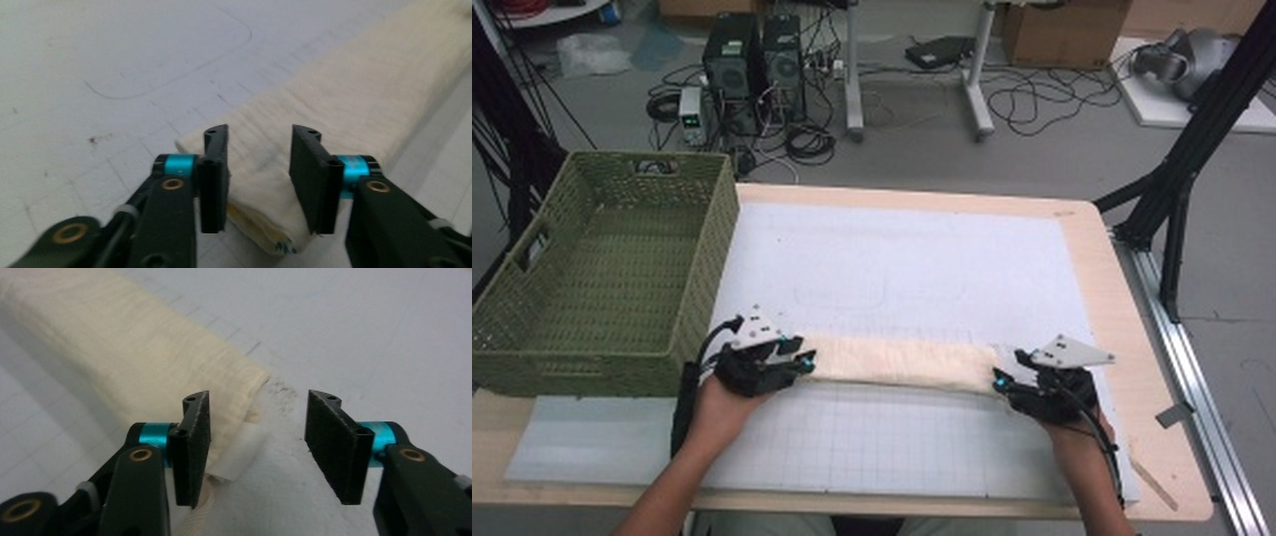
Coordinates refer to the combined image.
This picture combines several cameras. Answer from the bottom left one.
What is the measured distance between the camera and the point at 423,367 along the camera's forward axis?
180 millimetres

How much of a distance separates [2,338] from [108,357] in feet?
0.27

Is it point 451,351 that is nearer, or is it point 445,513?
point 445,513

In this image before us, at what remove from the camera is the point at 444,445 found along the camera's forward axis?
0.14 meters

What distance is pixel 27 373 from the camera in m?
0.14

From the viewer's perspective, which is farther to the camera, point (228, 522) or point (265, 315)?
point (265, 315)

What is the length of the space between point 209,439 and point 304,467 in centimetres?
5.4

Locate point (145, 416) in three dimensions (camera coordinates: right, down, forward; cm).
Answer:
(-4.1, 0.7, 11.3)

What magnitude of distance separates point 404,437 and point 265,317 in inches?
5.65

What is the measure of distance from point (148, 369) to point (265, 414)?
72 millimetres

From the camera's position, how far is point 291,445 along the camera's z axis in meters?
0.14

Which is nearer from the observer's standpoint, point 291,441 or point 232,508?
point 232,508

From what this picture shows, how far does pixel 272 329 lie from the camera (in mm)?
188

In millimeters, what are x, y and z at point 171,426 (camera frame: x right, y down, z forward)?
(-20, 8, 76)

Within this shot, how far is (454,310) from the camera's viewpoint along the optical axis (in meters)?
0.23

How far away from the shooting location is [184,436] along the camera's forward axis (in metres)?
0.07

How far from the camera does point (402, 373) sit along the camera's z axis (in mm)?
175
